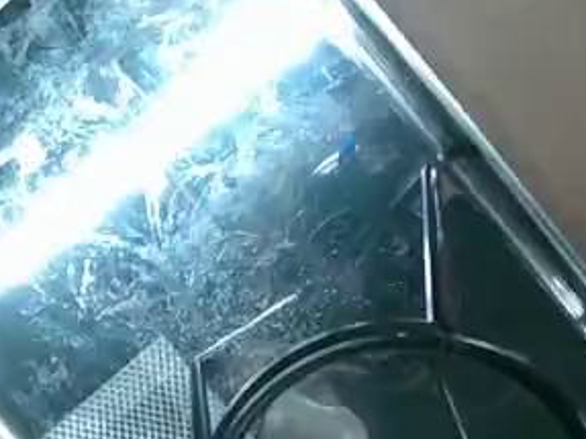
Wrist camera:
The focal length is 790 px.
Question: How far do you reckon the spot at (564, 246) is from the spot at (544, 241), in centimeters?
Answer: about 1.0 centimeters

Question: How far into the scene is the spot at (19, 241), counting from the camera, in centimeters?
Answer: about 27.4 centimeters

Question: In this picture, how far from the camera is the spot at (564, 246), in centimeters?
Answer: about 24.7 centimeters

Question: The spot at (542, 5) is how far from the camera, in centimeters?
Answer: about 25.3 centimeters

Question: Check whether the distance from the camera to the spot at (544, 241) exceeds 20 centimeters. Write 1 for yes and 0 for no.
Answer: 1

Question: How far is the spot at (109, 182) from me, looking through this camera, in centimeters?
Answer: about 27.0 centimeters

